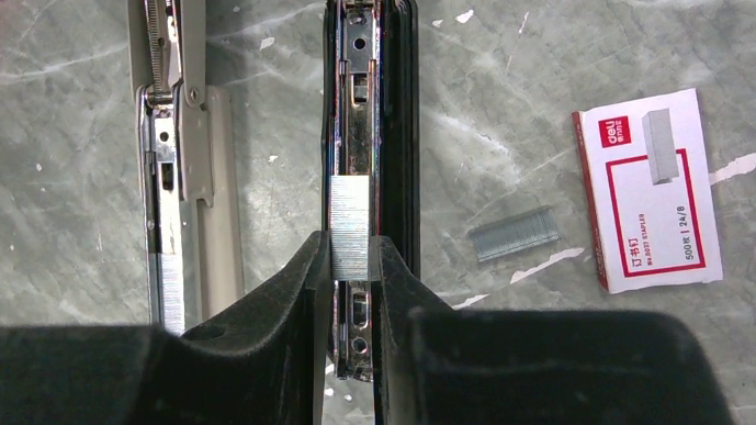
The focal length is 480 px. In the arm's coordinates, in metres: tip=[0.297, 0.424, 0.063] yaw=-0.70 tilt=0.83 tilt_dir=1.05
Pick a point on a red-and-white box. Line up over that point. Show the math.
Red-and-white box: at (639, 137)
Spot straight below the gripper: (353, 245)
Gap right in the image ≈ 0.095 m
Gap up in the image ≈ 0.035 m
Image right, in the arm's axes = (cos(yaw), sin(yaw)) = (cos(-0.70), sin(-0.70)) = (0.765, -0.644)
Image up, in the arm's axes = (-sin(yaw), cos(yaw)) = (0.644, 0.765)
Move = gap right × image right + gap up × image up = 0.095 × (0.765, -0.644) + 0.035 × (0.644, 0.765) = (0.095, -0.034) m
New position = tip + move = (0.297, 0.424) + (0.095, -0.034) = (0.392, 0.390) m
Length of the move = √(0.095² + (-0.034)²) = 0.101 m
Already lined up (within 0.02 m)? 0.101 ≥ 0.02, so no
